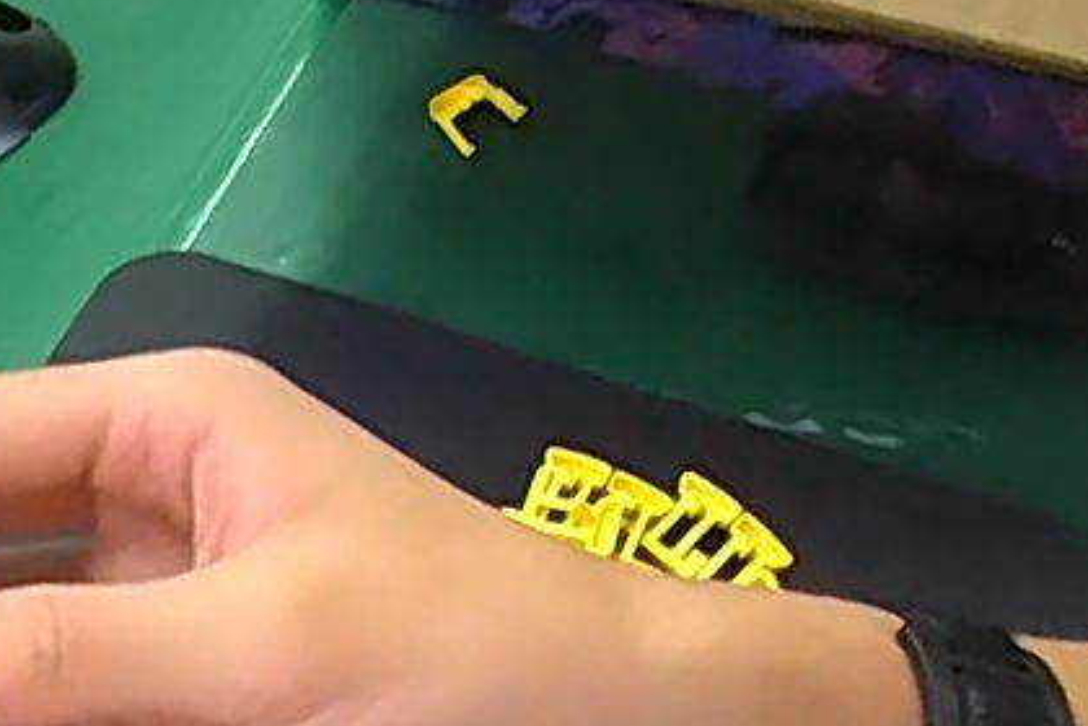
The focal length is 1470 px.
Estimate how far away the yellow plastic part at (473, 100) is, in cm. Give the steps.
Endpoints: (441, 135), (506, 88)
Actual size ≈ 2.7 cm
Size in pixels = sqrt((506 - 441)^2 + (135 - 88)^2) = 80 px
Depth = focal length * actual size / size in pixels = 1470 * 2.7 / 80 = 49.6 cm
